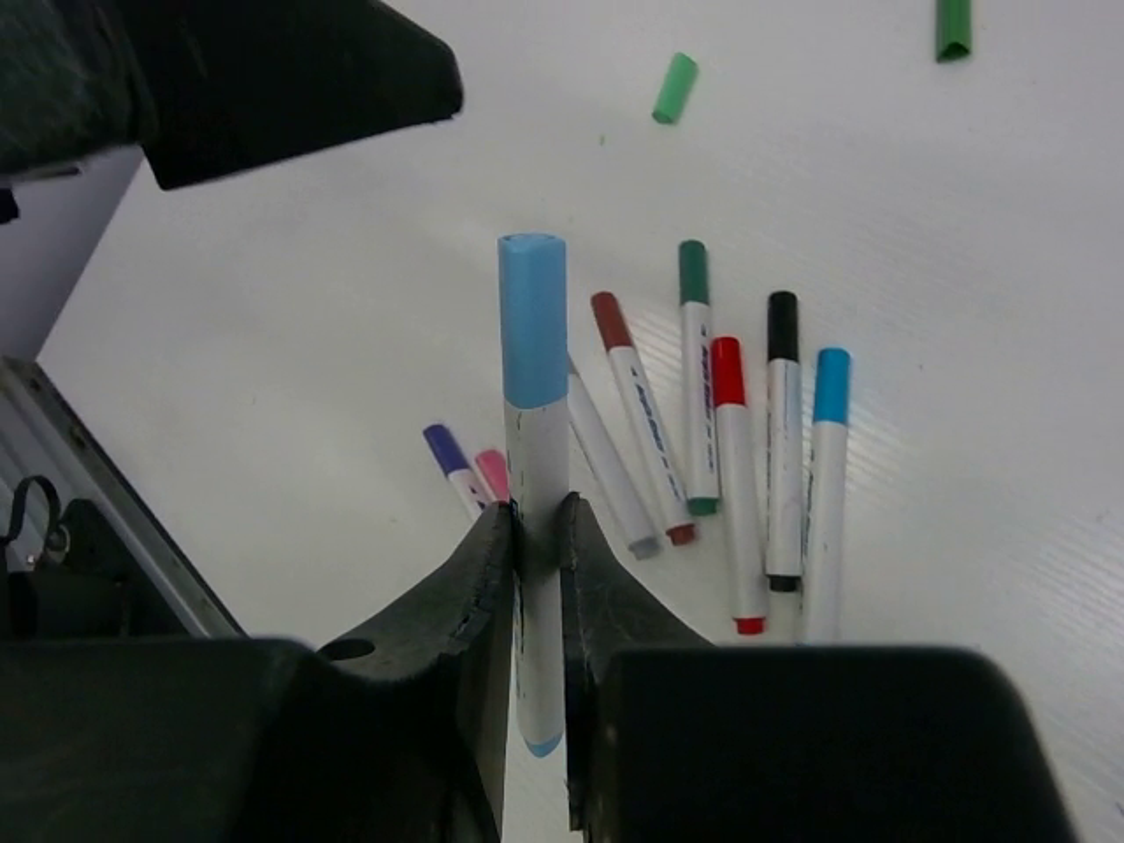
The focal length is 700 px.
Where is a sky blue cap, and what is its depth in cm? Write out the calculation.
Position in the image: (833, 367)
Edges: (830, 419), (835, 348)
Span in the image = sqrt((835 - 830)^2 + (419 - 348)^2) = 71 px
Real span: about 2.9 cm
Depth = focal length * real span / span in the image = 700 * 2.9 / 71 = 28.6 cm
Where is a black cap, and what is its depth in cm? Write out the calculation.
Position in the image: (782, 302)
Edges: (783, 292), (783, 359)
Span in the image = 359 - 292 = 67 px
Real span: about 2.8 cm
Depth = focal length * real span / span in the image = 700 * 2.8 / 67 = 29.3 cm
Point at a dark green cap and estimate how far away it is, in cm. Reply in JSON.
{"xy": [692, 253], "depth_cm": 30.9}
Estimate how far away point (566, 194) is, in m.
0.355
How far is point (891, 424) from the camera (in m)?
0.265
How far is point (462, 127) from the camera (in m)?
0.397
